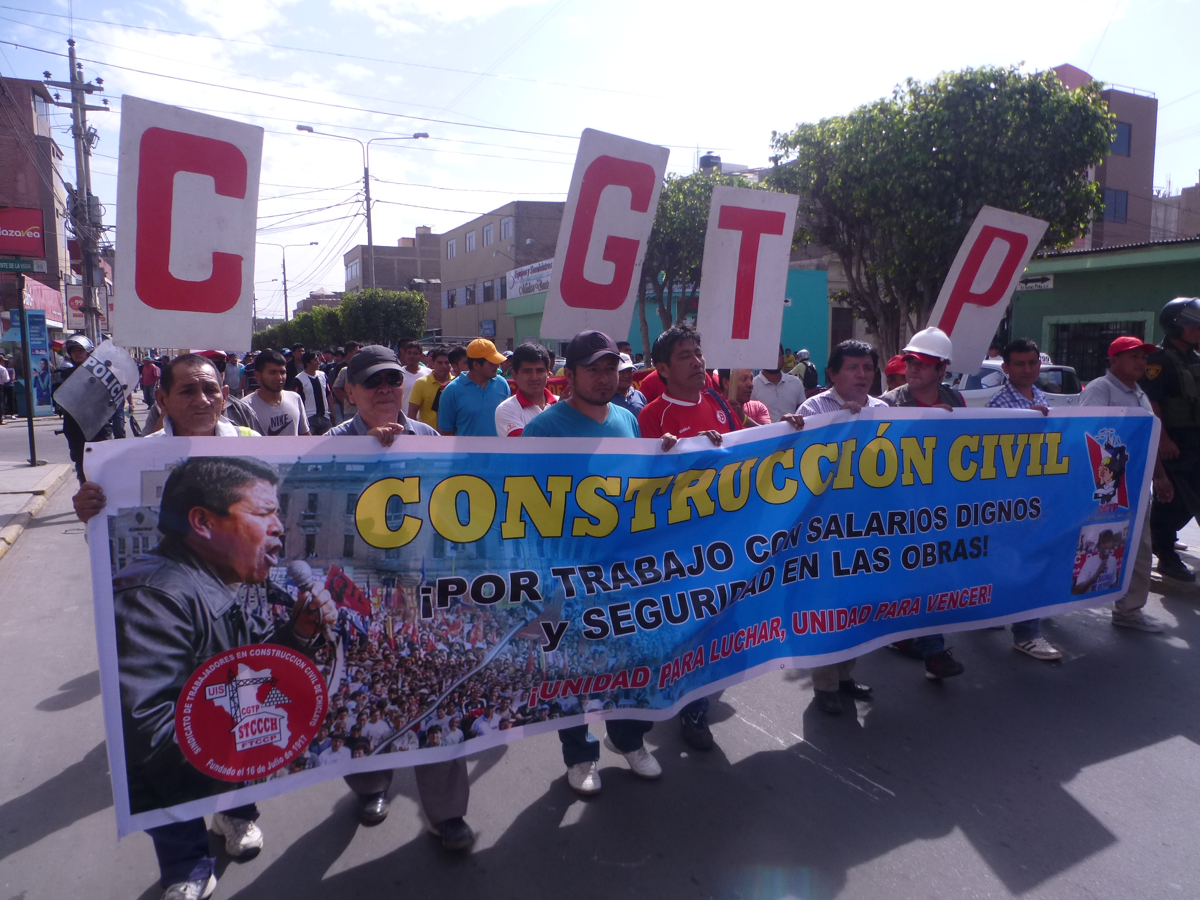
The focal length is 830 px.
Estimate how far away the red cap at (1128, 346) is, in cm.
487.0
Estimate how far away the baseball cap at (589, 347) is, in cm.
305.0
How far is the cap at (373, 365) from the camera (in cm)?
275.0
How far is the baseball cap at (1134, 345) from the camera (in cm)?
487.0
